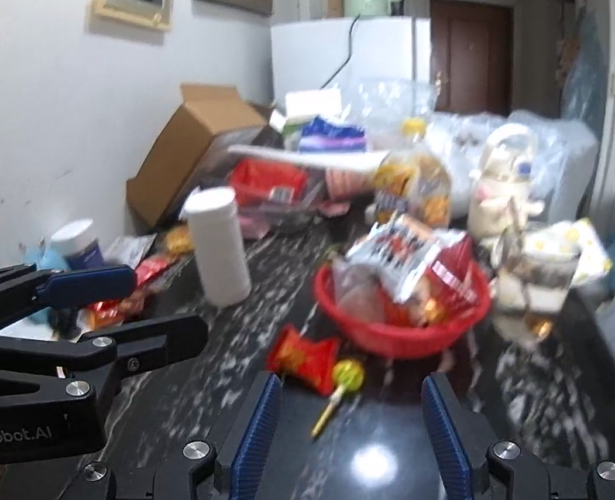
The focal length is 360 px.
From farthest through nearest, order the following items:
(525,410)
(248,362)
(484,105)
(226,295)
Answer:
(484,105) → (226,295) → (248,362) → (525,410)

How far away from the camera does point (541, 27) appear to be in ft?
7.61

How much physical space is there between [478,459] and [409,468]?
0.650ft

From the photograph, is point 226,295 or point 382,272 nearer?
point 382,272

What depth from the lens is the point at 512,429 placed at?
0.24 metres

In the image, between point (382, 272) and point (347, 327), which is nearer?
point (382, 272)

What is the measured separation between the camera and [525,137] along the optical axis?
442 mm

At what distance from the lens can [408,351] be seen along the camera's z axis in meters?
0.31

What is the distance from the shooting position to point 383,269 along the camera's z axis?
29.6cm

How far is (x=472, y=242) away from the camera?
0.53 meters

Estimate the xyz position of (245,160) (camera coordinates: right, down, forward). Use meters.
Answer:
(-0.117, -0.168, 0.654)

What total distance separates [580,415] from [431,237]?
22.6 centimetres

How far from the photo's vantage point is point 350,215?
0.67 meters

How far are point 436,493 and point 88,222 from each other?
56.5 cm

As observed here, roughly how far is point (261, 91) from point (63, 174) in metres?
0.87

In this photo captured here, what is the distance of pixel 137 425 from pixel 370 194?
0.57m

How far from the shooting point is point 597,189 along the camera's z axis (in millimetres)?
1497

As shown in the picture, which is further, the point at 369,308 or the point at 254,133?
the point at 254,133

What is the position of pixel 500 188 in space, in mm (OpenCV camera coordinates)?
(274, -95, 463)

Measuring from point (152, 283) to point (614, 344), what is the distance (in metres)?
0.78

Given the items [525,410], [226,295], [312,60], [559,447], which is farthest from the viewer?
[312,60]

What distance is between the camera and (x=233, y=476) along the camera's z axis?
70mm

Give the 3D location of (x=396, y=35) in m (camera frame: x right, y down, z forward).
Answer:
(0.249, -0.669, 0.948)
